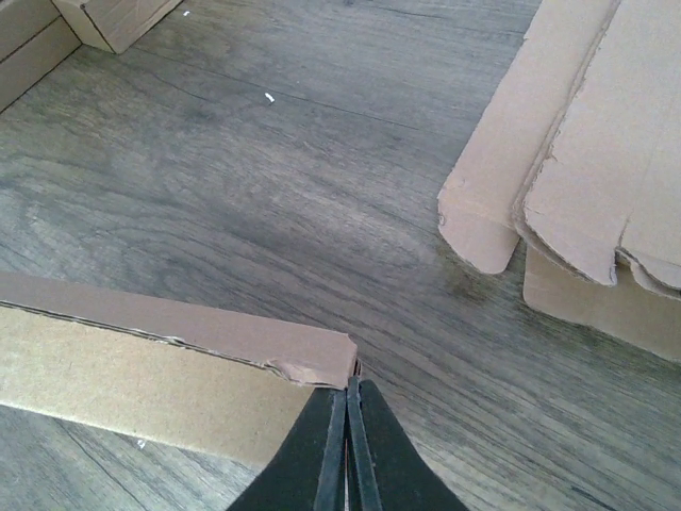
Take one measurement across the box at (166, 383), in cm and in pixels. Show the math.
Actual size ≈ 3.7 cm
Edges: (156, 441), (182, 303)
Size in pixels = √((182 - 156)² + (441 - 303)²) = 140 px
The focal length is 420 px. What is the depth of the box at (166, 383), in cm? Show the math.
Distance from the camera = focal length × actual size / size in pixels = 420 × 3.7 / 140 = 11.1 cm
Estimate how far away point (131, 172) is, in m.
0.34
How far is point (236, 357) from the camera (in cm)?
10.3
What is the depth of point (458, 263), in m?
0.26
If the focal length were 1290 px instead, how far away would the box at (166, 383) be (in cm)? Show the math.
Distance from the camera = focal length × actual size / size in pixels = 1290 × 3.7 / 140 = 34.1 cm
